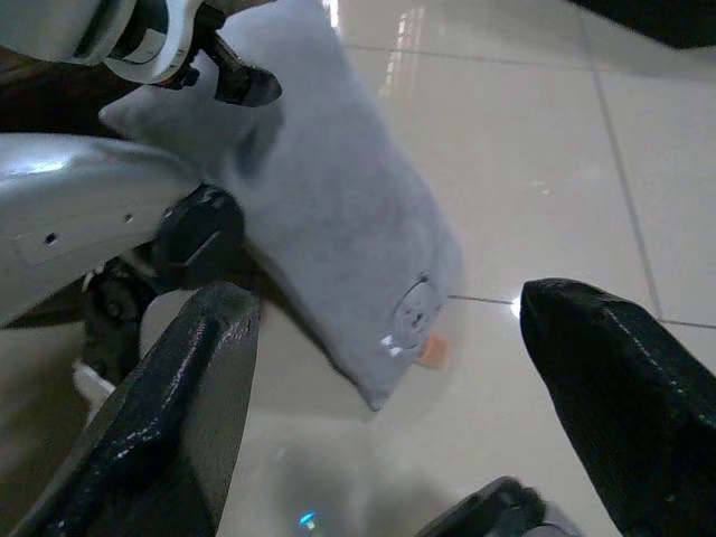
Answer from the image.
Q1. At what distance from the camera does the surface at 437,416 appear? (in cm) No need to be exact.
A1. Roughly 51 centimetres from the viewpoint.

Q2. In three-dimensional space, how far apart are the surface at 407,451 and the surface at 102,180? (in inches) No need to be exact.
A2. They're about 16 inches apart.

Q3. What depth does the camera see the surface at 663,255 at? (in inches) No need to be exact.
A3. I'd say 25 inches.

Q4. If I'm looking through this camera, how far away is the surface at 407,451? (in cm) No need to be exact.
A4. The depth is 49 centimetres.

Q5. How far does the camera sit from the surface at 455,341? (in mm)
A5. About 563 millimetres from the camera.

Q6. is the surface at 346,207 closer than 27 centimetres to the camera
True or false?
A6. False

